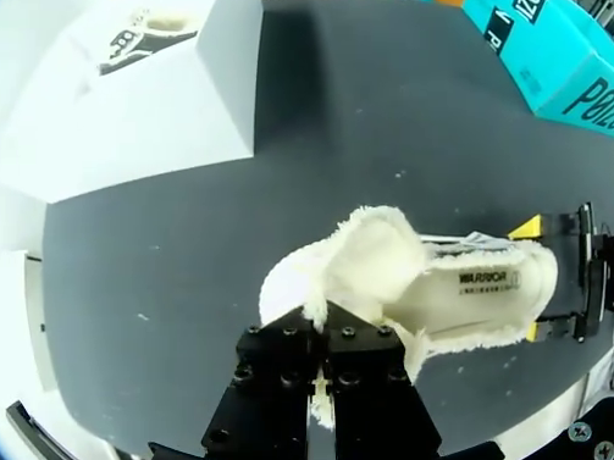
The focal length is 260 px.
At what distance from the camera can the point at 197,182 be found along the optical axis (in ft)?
0.81

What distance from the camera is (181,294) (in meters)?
0.23

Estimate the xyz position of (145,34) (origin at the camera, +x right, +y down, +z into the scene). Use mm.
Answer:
(-222, -253, 218)

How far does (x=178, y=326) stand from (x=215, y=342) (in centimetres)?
4.2

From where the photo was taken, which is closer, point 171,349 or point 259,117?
point 171,349

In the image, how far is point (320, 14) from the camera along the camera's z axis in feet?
0.97

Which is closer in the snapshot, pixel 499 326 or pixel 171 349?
pixel 499 326

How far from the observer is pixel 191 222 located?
240 mm

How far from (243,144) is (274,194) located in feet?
0.18

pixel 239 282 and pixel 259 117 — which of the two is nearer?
pixel 239 282

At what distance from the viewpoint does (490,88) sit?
24.7cm

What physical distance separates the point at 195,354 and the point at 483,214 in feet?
1.04

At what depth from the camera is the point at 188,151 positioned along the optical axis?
0.22 meters

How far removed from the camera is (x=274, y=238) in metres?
0.23

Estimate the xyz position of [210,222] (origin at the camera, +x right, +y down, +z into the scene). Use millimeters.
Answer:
(-93, -6, 238)

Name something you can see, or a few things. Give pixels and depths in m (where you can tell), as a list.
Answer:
- fleecy tongue (368, 270)
- white block (153, 97): 0.135 m

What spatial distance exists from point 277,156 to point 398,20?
0.31 meters

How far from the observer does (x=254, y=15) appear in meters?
0.25
